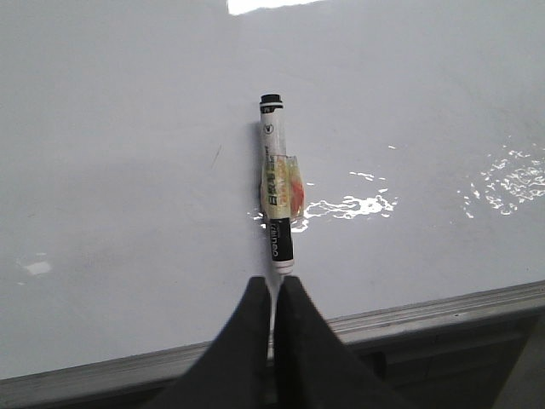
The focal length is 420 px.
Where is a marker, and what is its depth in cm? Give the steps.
Position in the image: (271, 106)
Edges: (270, 94), (280, 274)
Size in pixels = sqrt((280 - 270)^2 + (274 - 94)^2) = 180 px
True size: about 11.6 cm
Depth = focal length * true size / size in pixels = 420 * 11.6 / 180 = 27.1 cm
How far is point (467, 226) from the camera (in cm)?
31.3
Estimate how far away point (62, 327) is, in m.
0.278
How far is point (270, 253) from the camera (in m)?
0.294
